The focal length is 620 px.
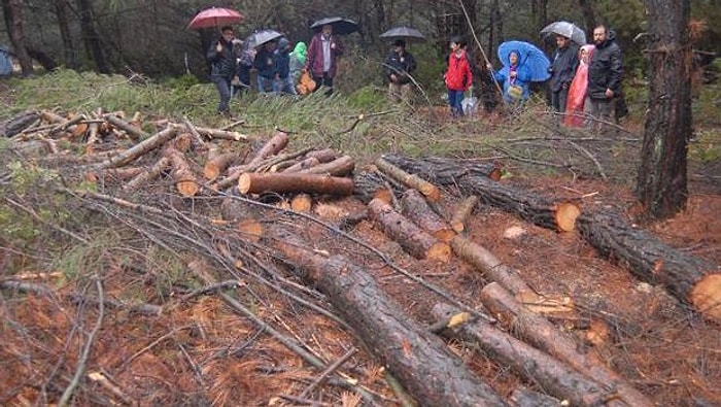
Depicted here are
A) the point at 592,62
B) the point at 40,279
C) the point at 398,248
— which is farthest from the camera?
the point at 592,62

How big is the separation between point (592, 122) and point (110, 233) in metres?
6.12

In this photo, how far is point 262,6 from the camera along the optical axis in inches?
592

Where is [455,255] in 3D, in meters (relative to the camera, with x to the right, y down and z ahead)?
(0.79, 0.43, 5.18)

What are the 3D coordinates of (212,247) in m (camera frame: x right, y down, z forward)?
(-1.13, 0.34, 4.75)

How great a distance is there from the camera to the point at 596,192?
6.23m

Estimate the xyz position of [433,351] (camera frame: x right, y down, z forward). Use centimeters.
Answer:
(41, 83, 348)

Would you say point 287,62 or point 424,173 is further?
point 287,62

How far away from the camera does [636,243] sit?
479 centimetres

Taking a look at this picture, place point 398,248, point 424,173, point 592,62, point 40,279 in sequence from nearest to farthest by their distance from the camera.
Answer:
1. point 40,279
2. point 398,248
3. point 424,173
4. point 592,62

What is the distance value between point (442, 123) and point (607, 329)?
5359 mm

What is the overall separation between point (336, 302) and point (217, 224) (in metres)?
1.58

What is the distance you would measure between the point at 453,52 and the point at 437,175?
177 inches

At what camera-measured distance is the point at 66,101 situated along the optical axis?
992 cm

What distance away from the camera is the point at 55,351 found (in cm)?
340

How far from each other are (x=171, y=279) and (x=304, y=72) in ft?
27.8

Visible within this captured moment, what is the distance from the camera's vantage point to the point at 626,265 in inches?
189

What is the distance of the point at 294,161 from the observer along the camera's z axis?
22.9ft

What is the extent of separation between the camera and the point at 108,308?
3938mm

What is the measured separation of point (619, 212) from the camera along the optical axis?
18.7 ft

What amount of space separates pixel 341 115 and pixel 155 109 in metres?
2.92

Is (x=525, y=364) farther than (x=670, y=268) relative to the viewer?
No

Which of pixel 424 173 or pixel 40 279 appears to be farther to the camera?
pixel 424 173
